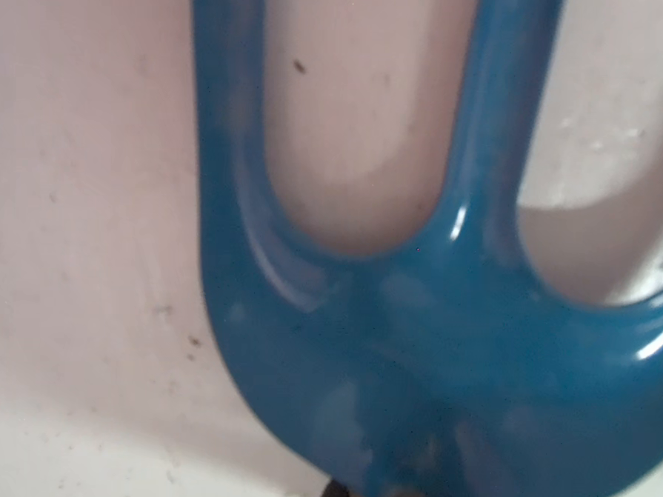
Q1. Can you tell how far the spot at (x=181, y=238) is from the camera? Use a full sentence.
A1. Along the camera's viewing axis, the spot at (x=181, y=238) is 8 cm out.

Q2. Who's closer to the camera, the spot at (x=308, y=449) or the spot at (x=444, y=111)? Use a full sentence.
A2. Of the spot at (x=308, y=449) and the spot at (x=444, y=111), the lower depth value goes to the spot at (x=444, y=111).

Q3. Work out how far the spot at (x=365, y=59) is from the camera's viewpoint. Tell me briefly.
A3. The spot at (x=365, y=59) sits 6 cm from the camera.

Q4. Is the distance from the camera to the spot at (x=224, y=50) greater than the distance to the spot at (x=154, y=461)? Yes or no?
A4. no

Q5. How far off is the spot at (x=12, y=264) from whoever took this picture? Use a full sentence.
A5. From the lens, the spot at (x=12, y=264) is about 8 cm away.

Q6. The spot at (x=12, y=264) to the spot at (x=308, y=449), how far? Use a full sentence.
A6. Between the spot at (x=12, y=264) and the spot at (x=308, y=449), the distance is 5 cm.

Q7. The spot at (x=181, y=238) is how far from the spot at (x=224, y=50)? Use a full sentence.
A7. The actual distance between the spot at (x=224, y=50) and the spot at (x=181, y=238) is close to 3 cm.

